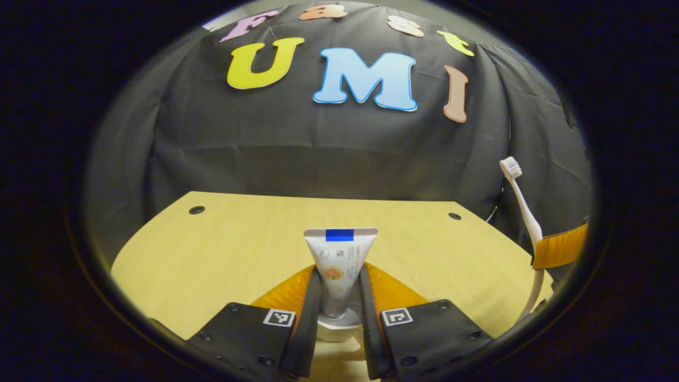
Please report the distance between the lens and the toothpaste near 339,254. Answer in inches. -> I'd say 4.2 inches.
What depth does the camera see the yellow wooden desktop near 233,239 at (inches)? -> Around 12.4 inches.
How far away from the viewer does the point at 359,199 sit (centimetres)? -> About 64.0 centimetres.
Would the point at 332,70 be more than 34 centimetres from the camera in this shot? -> yes
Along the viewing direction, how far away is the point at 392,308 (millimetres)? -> About 71 millimetres.
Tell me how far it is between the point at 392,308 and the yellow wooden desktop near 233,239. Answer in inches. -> I'd say 14.3 inches.
